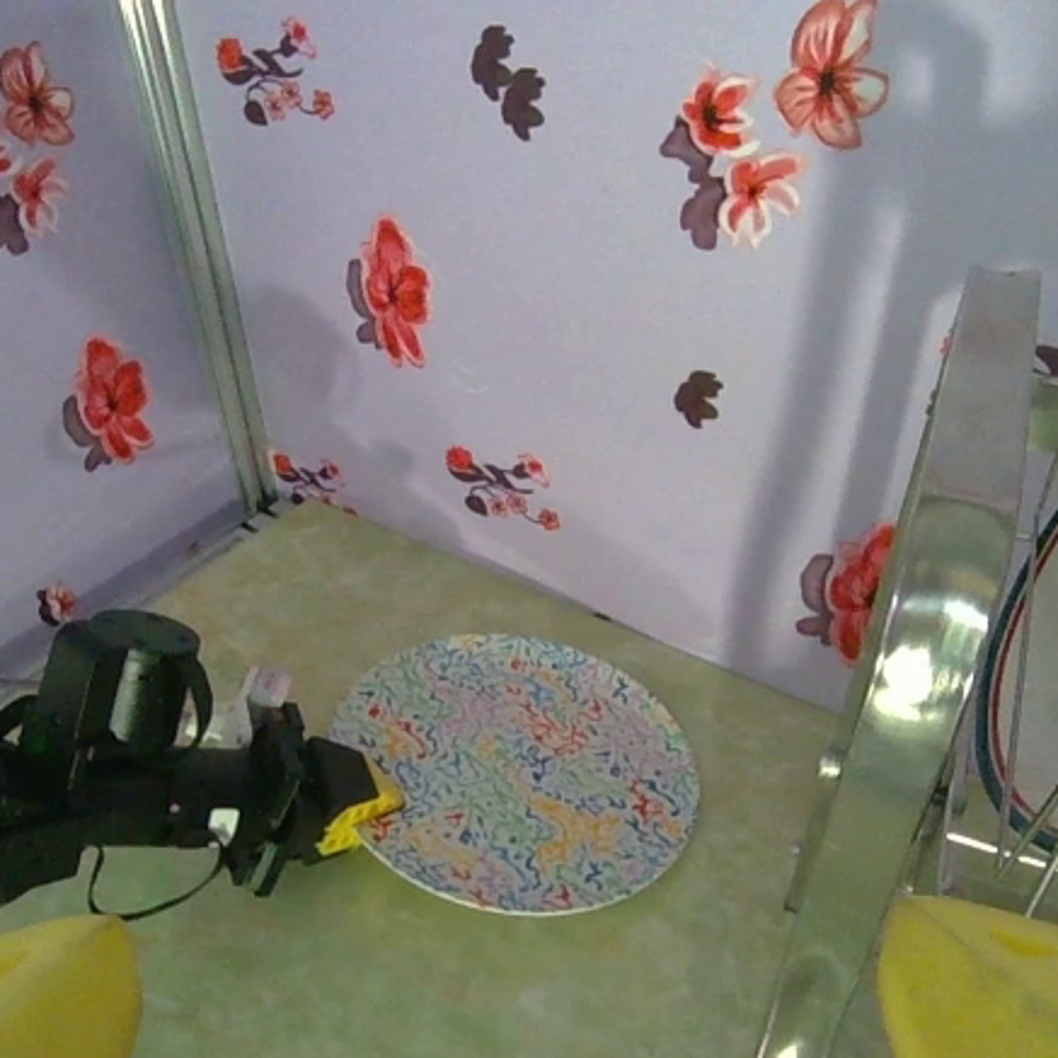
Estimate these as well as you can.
**Along the horizontal axis of the image, is the speckled plate @ <545, 775> left or right of the dish rack @ <901, 824>?**
left

**Is the speckled plate @ <545, 775> too wide for a 0.4 m grip? Reply YES or NO.**
NO

**Using the dish rack @ <901, 824> as the baseline, is the speckled plate @ <545, 775> closer to the camera or farther from it?**
farther

